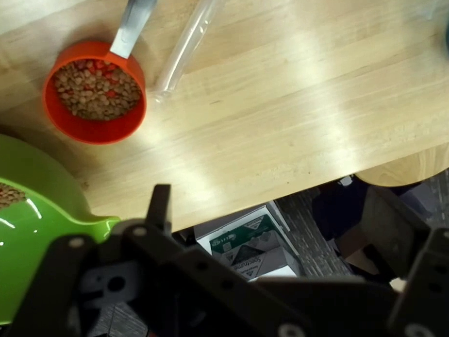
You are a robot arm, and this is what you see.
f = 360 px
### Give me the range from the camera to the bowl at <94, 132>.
0.289 m

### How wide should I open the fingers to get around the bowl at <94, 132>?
0.076 m

